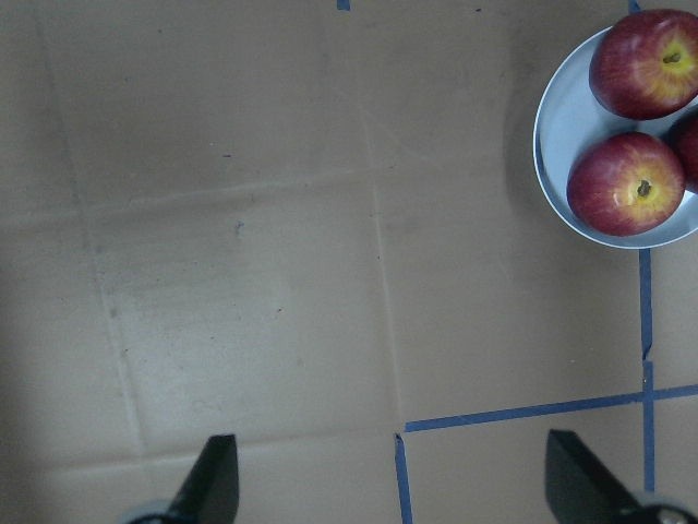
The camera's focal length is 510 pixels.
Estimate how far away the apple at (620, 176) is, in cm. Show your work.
Physical span ≈ 7.5 cm
Edges: (603, 141), (648, 230)
Span in the image = √((648 − 603)² + (230 − 141)²) = 100 px
Depth = focal length × physical span / span in the image = 510 × 7.5 / 100 = 38.2 cm
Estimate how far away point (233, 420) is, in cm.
47.4
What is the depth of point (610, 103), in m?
0.387
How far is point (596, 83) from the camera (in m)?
0.389
